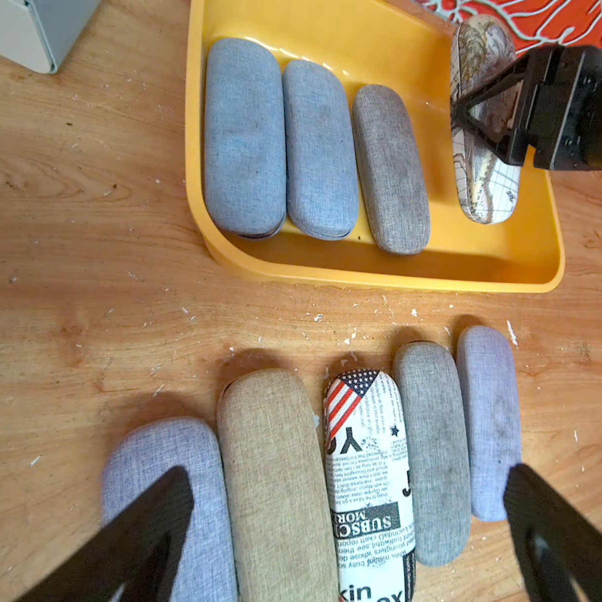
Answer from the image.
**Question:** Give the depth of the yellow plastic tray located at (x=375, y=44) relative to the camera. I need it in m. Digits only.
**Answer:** 0.330

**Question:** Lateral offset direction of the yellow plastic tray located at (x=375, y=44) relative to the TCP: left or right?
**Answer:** right

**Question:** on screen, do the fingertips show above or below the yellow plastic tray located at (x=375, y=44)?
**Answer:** below

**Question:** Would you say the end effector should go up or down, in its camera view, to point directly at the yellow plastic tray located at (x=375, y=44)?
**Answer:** up

